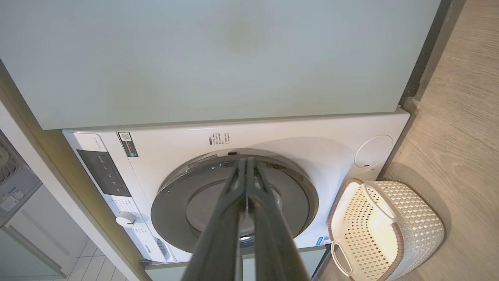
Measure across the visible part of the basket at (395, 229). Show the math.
Physical size ≈ 31.6 cm
Endpoints: (328, 229), (443, 229)
Size in the image = 443 - 328 = 115 px
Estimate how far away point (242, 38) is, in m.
0.323
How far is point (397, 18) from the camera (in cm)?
33.4
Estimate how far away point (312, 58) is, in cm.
35.5
